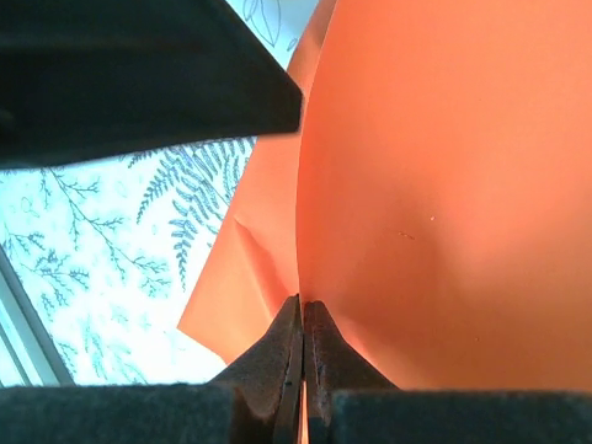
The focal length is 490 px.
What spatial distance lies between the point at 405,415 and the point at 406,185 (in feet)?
0.462

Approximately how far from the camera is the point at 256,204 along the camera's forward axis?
0.186 meters

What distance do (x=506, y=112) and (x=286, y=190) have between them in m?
0.079

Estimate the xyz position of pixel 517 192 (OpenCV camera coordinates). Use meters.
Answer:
(0.070, -0.009, 0.151)

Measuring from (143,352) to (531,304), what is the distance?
0.188 meters

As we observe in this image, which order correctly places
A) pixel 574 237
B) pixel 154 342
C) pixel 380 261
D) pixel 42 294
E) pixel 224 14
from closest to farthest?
pixel 224 14 → pixel 574 237 → pixel 380 261 → pixel 154 342 → pixel 42 294

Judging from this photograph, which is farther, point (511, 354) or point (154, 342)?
point (154, 342)

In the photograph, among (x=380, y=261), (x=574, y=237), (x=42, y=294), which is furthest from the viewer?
(x=42, y=294)

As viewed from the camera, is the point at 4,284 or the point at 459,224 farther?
the point at 4,284

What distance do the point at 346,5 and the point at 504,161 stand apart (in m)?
0.077

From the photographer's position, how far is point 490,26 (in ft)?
0.498

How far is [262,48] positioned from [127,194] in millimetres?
146

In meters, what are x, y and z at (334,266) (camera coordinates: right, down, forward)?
(0.014, 0.017, 0.179)

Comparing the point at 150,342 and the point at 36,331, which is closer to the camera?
the point at 150,342

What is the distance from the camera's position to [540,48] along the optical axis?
0.477ft

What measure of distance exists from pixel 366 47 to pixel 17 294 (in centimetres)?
26.2

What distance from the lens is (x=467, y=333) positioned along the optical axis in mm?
161

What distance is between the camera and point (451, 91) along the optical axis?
0.159 m

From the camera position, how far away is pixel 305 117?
0.581ft

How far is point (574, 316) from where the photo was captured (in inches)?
5.80

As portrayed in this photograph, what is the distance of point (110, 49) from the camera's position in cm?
10.8

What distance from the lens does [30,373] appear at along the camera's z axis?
30.6 centimetres

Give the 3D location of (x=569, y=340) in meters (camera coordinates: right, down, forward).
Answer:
(0.087, 0.038, 0.149)
